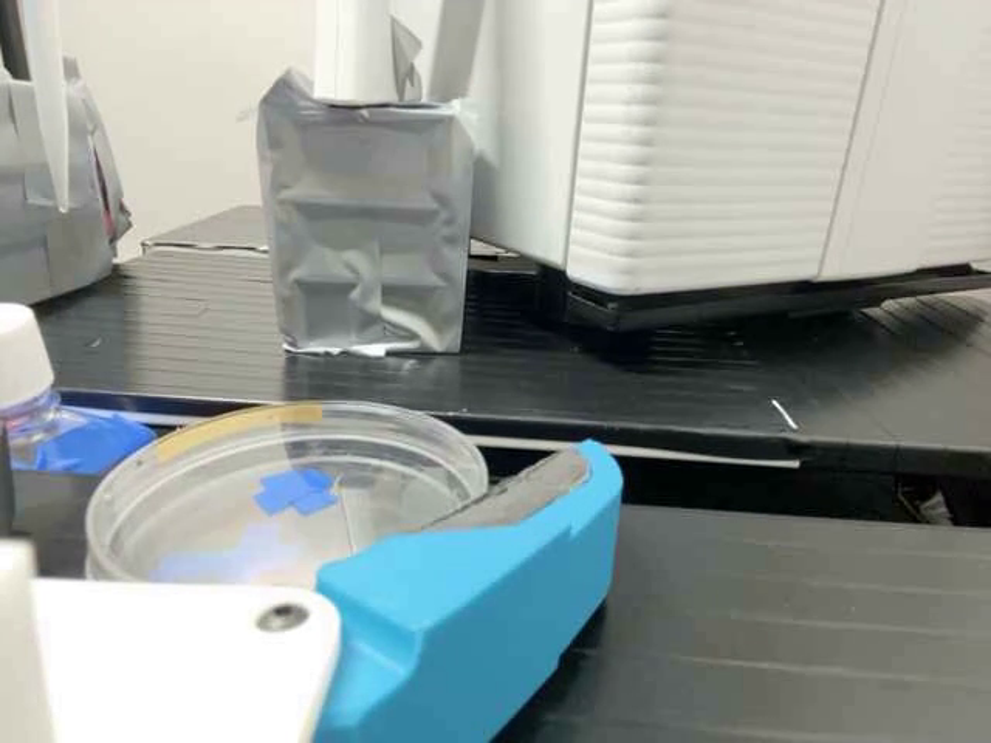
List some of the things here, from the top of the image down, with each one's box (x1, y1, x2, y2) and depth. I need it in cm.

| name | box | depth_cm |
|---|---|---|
| white ribbed machine | [392, 0, 991, 296] | 27.6 |
| silver tape-covered box | [0, 60, 130, 303] | 36.9 |
| silver tape-covered box | [257, 71, 474, 354] | 30.6 |
| clear bottle with white cap | [0, 303, 155, 474] | 23.0 |

